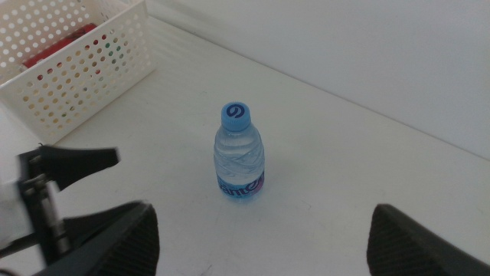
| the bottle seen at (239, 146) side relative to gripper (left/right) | Left. |
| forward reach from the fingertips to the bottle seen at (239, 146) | 0.270 m. |
